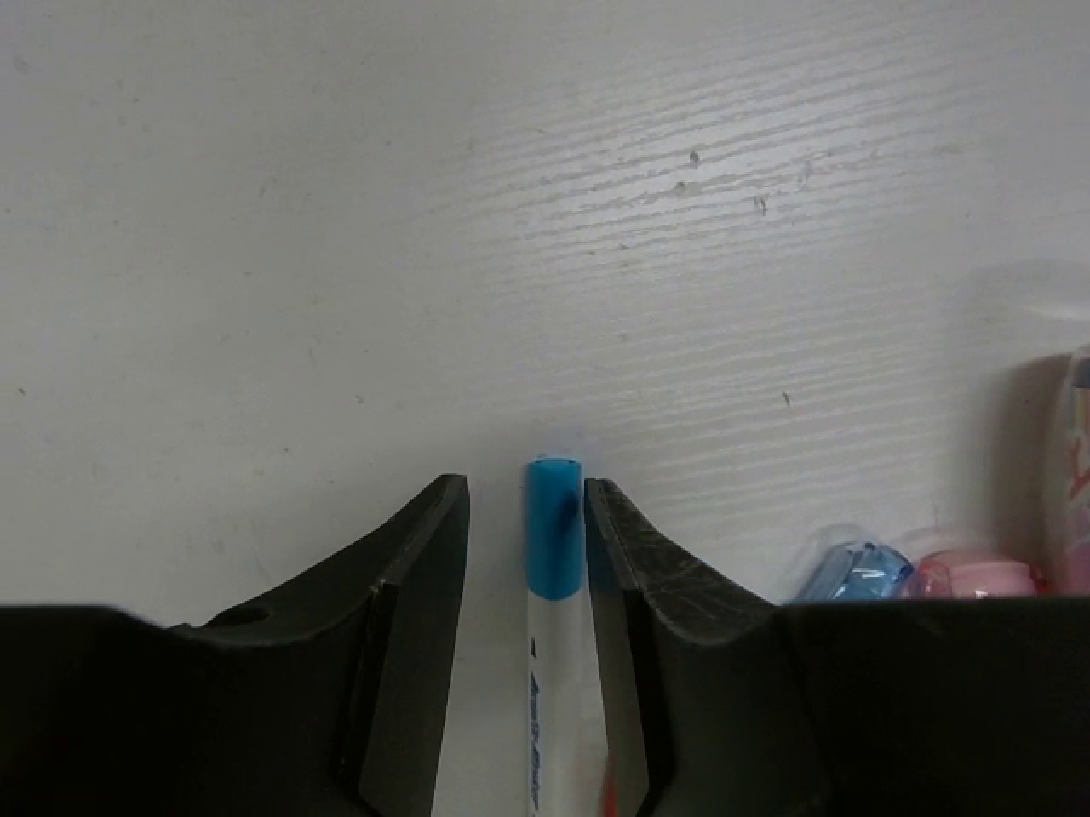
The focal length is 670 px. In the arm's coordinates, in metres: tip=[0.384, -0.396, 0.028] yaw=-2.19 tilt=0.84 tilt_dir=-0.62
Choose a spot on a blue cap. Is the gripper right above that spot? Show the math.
Blue cap: pixel (554, 528)
Going straight down, the gripper lands at: (524, 488)
Gap right in the picture ~ 0.006 m
Gap up in the picture ~ -0.009 m
Picture right, in the arm's axes = (cos(yaw), sin(yaw)) = (cos(-2.19), sin(-2.19)) = (-0.580, -0.814)
Picture up, in the arm's axes = (-sin(yaw), cos(yaw)) = (0.814, -0.580)
Move = gap right * picture right + gap up * picture up = 0.006 * (-0.580, -0.814) + (-0.009) * (0.814, -0.580) = (-0.011, 0.000) m
Target = tip + move = (0.384, -0.396) + (-0.011, 0.000) = (0.373, -0.396) m
Distance to move = sqrt((-0.011)**2 + 0.000**2) = 0.011 m
Lined up (within 0.02 m)? 0.011 < 0.02, so yes
